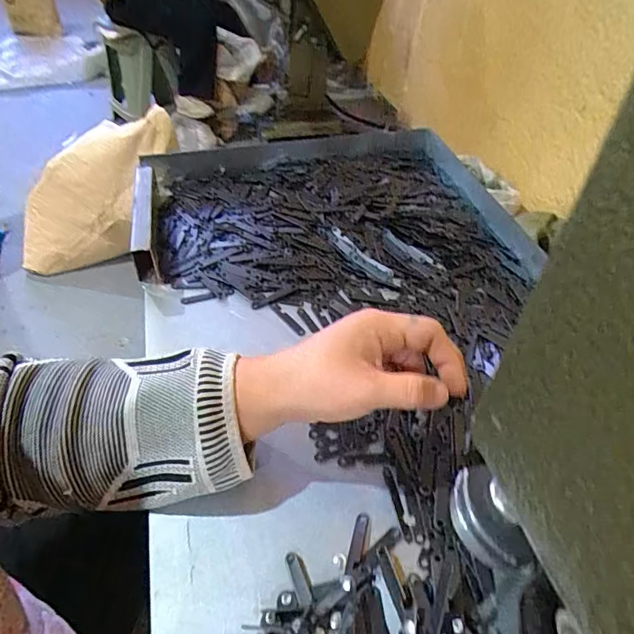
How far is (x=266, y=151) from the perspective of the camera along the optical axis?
67.3 cm

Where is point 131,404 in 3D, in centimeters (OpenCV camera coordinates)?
(-12.0, 5.6, 31.0)

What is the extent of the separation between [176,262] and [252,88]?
2.07 meters

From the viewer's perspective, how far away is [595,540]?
73mm

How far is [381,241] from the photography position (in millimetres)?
545

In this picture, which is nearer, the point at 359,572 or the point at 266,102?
the point at 359,572

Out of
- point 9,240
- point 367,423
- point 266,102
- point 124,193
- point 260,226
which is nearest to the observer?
point 367,423

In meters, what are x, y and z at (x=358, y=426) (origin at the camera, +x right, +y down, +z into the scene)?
(0.032, 0.085, 0.373)

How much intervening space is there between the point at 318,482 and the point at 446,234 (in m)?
0.32

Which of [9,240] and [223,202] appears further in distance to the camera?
[9,240]

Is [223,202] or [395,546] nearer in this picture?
[395,546]

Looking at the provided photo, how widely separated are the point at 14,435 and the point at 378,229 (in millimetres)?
402

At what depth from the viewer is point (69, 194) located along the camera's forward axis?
5.131 feet

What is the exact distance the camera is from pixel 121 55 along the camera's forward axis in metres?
2.22

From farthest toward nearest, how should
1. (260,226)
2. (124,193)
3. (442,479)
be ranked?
1. (124,193)
2. (260,226)
3. (442,479)

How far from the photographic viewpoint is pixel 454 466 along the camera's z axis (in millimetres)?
340

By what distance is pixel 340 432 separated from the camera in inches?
14.62

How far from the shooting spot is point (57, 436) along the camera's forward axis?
0.31 meters

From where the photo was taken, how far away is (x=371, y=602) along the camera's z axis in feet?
0.94

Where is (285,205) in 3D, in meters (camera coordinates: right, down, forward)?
(-0.037, -0.133, 0.580)

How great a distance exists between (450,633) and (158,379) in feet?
0.75

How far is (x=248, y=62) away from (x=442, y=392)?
2.36 metres

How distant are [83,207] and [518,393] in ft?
5.70
